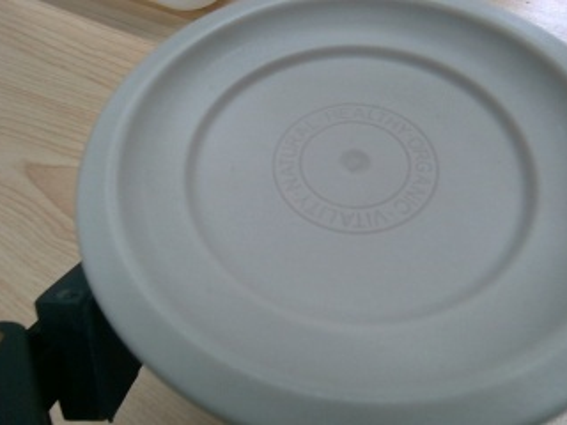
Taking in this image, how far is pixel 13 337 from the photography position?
6.6 cm

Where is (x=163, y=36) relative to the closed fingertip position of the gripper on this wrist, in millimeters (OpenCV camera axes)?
(-82, -107, 107)

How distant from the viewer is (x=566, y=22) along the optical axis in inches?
7.82

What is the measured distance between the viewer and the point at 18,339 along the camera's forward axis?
0.217ft

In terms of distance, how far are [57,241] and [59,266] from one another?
11 millimetres

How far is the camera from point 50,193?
166 mm

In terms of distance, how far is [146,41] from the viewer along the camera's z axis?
218 millimetres

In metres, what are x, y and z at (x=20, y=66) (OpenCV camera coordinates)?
(-0.142, -0.079, 0.215)

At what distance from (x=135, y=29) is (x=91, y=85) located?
0.049 meters

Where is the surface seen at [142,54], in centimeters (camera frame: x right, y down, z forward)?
(-7.6, -8.6, 21.1)

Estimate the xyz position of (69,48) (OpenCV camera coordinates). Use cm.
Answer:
(-11.9, -9.1, 22.0)

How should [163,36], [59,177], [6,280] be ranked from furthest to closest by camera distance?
[163,36] > [59,177] > [6,280]

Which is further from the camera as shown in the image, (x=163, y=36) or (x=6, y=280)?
(x=163, y=36)

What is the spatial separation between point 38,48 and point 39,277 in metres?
0.147

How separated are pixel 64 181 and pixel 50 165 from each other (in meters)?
0.013

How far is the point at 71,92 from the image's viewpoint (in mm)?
199

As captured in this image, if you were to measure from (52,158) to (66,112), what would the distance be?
0.029 metres

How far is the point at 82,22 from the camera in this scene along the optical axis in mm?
233

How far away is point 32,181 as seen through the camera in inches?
6.71

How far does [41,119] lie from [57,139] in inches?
0.72

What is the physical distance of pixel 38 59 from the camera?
0.714 ft

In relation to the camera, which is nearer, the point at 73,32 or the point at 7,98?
the point at 7,98

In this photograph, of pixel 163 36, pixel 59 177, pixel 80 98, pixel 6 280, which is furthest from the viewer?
pixel 163 36

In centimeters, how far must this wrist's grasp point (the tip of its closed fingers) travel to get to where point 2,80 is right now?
20.6

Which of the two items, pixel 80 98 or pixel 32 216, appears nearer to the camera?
pixel 32 216
